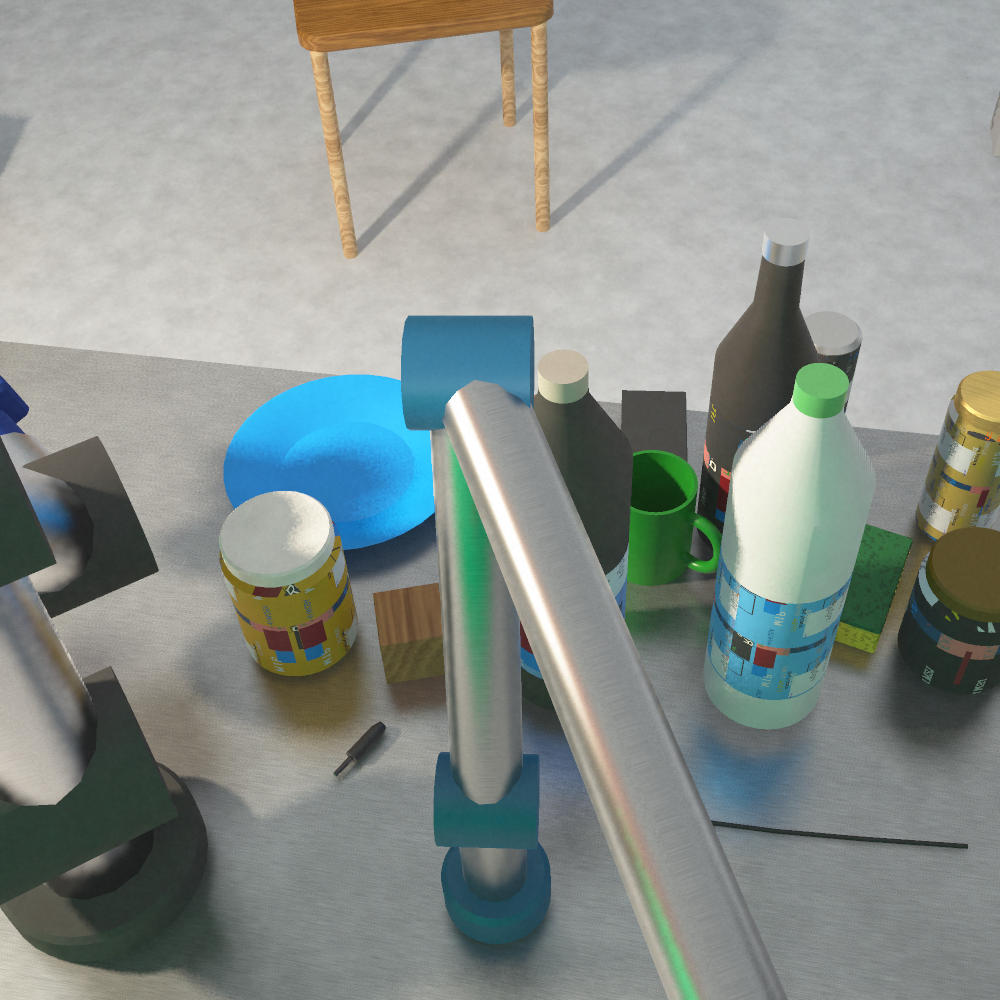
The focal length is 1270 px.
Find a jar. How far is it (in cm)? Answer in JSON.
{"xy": [288, 582], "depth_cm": 89.6}
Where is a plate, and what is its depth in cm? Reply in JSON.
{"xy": [338, 456], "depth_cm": 113.1}
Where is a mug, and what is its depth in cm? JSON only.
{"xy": [666, 530], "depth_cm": 97.5}
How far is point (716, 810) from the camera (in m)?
0.89
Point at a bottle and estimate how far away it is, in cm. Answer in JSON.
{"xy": [787, 555], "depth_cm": 78.3}
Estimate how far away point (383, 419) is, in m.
1.16
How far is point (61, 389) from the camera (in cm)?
121.1
